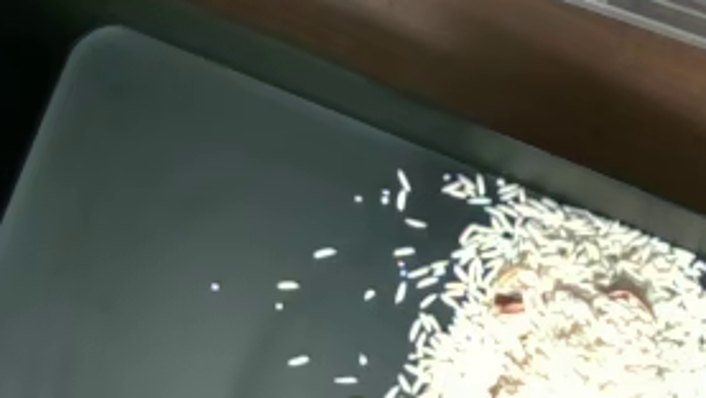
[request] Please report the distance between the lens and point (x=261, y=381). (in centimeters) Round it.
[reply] The camera is 25 cm from point (x=261, y=381).
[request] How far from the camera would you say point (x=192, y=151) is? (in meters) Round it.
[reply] Roughly 0.25 m from the viewpoint.
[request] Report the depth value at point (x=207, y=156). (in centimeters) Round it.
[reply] It's 25 cm away.
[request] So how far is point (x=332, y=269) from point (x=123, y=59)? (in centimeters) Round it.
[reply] 9 cm
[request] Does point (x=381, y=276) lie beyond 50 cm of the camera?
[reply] No
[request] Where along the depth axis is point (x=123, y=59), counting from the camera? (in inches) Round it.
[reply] The depth is 10 in.
